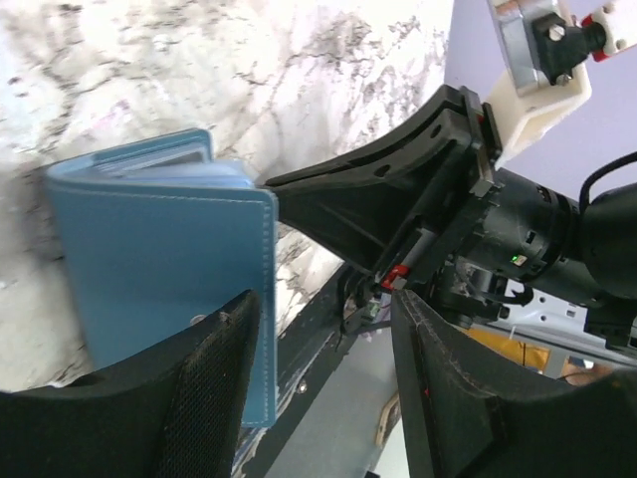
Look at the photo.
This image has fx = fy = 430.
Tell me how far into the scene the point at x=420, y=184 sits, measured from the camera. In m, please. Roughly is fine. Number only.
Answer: 0.21
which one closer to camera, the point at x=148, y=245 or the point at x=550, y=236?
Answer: point at x=148, y=245
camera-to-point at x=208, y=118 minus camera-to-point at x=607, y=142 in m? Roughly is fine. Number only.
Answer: -0.38
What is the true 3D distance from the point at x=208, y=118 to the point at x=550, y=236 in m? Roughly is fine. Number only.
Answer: 0.18
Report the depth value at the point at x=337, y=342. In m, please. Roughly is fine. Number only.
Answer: 0.46
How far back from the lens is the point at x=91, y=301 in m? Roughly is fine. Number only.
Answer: 0.16
